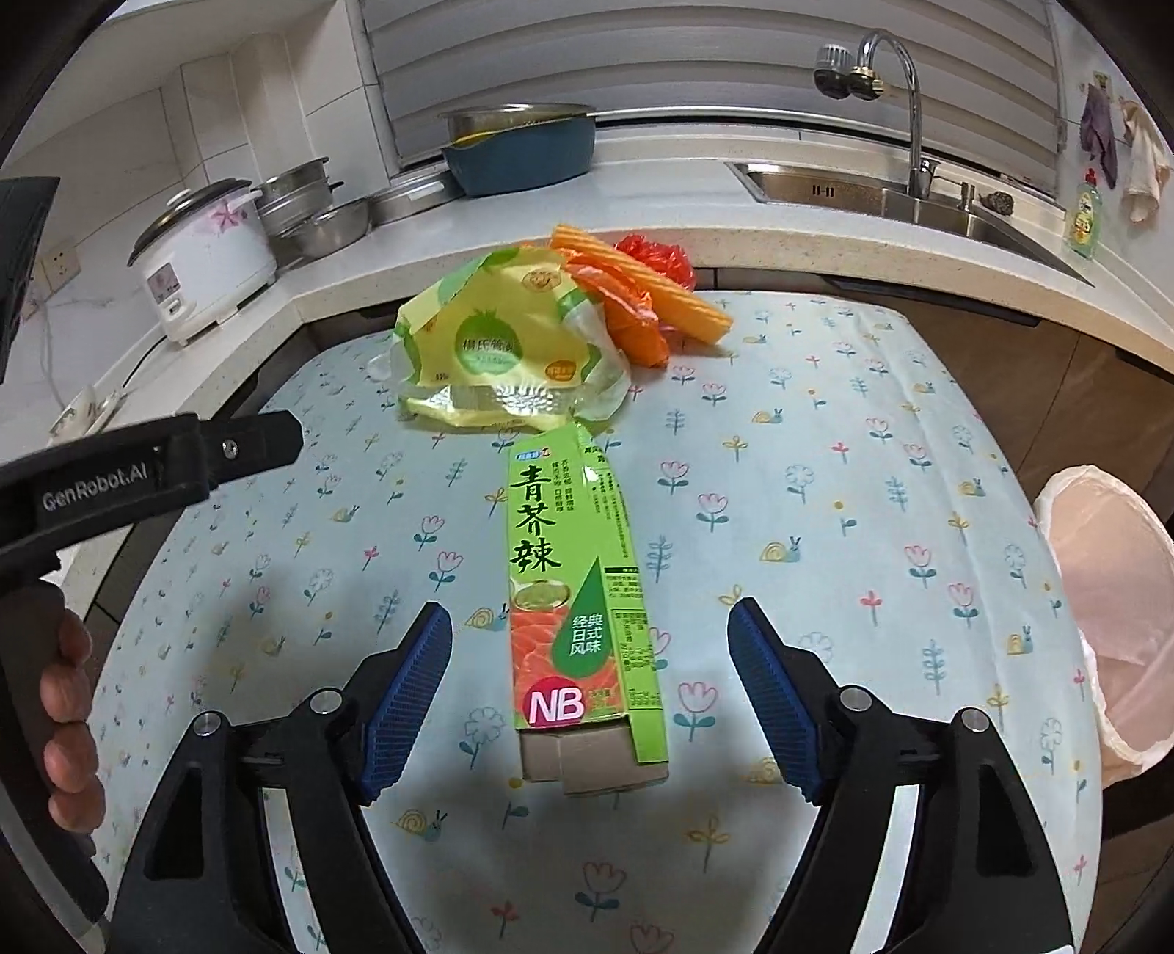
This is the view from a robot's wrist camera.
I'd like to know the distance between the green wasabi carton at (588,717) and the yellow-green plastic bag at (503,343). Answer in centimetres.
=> Approx. 21.7 cm
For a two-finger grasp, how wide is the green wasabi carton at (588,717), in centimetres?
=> Approx. 5.3 cm
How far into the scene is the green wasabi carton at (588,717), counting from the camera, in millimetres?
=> Approx. 141 mm
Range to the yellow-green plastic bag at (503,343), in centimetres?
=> Approx. 26.7 cm
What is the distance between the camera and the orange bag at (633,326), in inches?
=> Approx. 10.2 in
